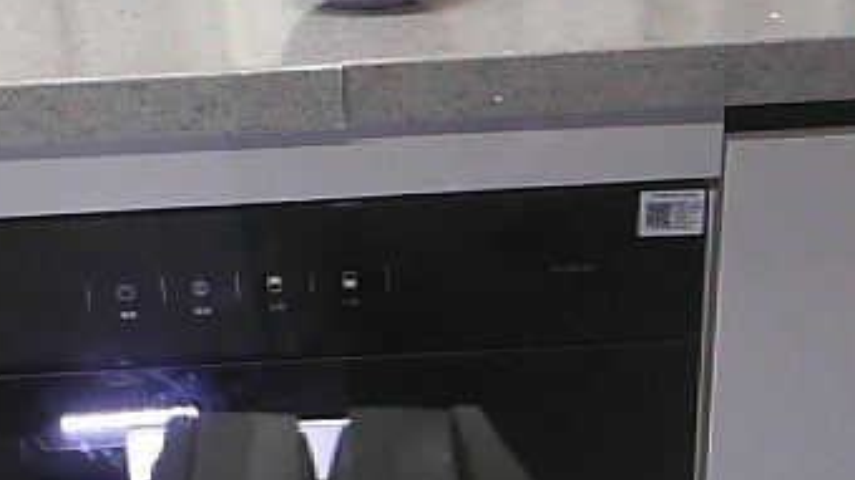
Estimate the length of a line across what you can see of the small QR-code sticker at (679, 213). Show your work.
True size ≈ 4.0 cm
Edge pixels: (639, 213), (705, 213)
Apparent size = 705 - 639 = 66 px
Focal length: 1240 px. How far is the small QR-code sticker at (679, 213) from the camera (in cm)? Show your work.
Distance from the camera = focal length · true size / apparent size = 1240 · 4.0 / 66 = 75.2 cm
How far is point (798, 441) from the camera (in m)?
0.818
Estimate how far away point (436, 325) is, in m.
0.796
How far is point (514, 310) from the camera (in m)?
0.791
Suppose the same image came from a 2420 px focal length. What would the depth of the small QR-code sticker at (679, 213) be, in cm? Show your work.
Distance from the camera = focal length · true size / apparent size = 2420 · 4.0 / 66 = 146.7 cm
